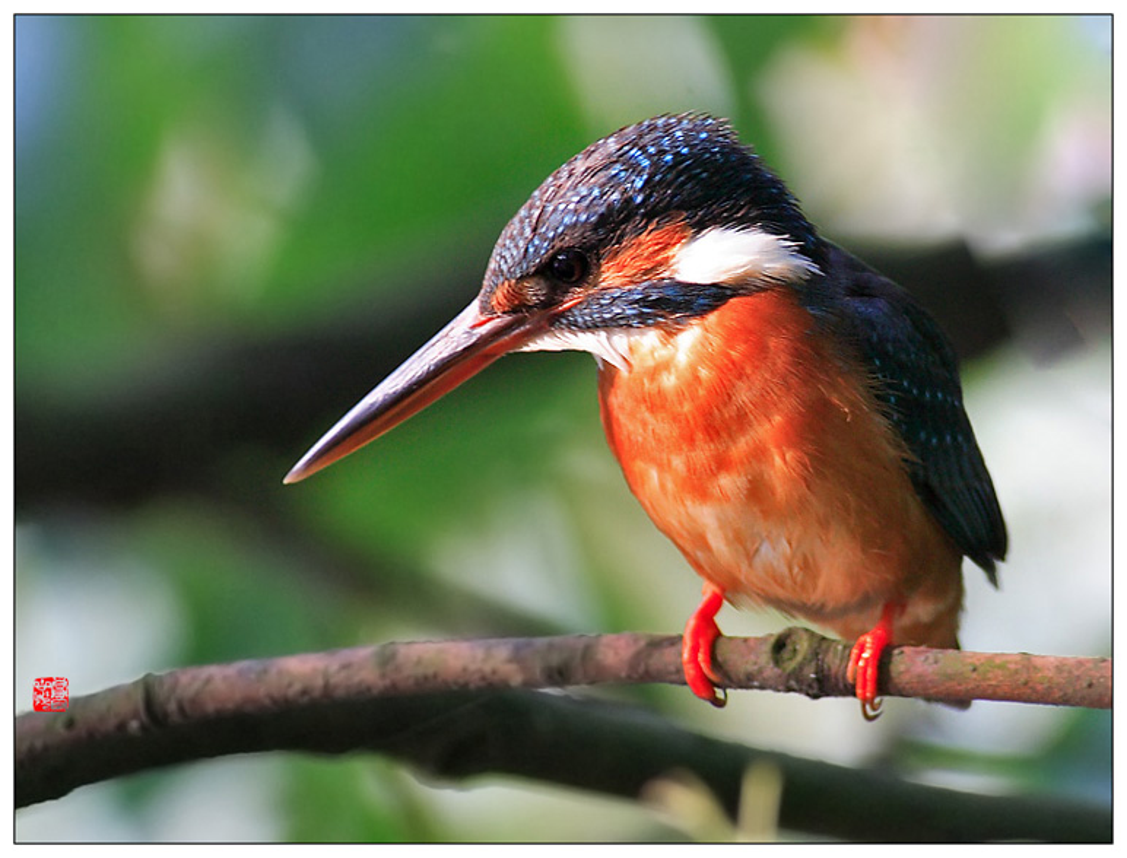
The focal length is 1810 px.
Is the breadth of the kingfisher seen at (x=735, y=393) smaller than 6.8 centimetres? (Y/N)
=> Y
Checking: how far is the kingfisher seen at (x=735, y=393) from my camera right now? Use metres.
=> ~0.294 metres
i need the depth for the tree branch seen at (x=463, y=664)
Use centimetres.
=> ~29.9 centimetres
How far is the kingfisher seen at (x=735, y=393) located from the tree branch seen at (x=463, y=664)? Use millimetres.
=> ~63 millimetres
